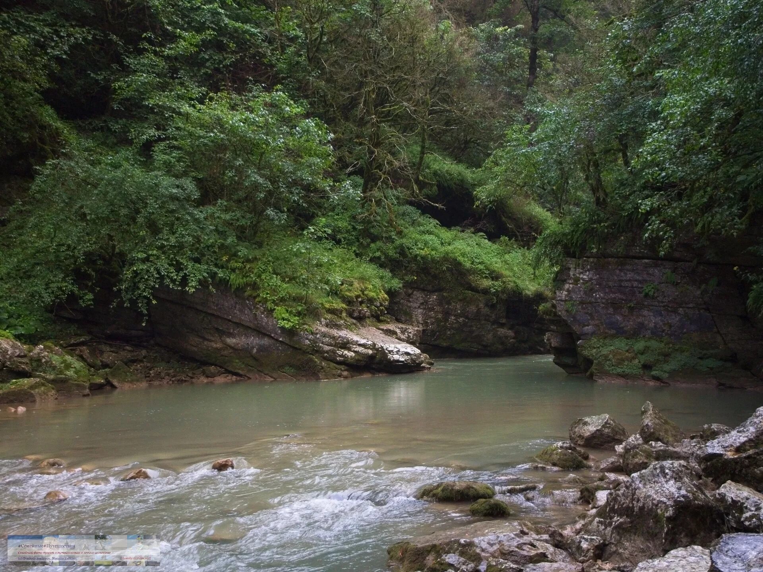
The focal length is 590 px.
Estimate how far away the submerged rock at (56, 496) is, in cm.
567.6
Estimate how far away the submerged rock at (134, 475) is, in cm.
637.9
